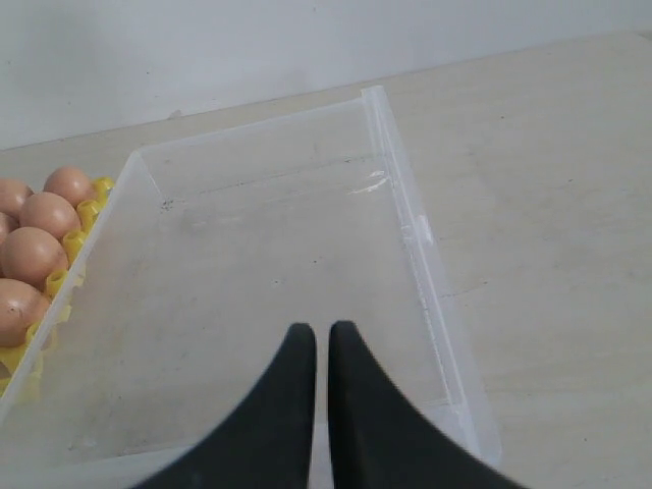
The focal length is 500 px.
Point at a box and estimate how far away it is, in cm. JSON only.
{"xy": [231, 234], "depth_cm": 44.6}
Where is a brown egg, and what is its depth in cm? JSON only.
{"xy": [23, 306], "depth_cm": 34.4}
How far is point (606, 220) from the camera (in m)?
0.37
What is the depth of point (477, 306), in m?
0.33
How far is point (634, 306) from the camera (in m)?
0.31
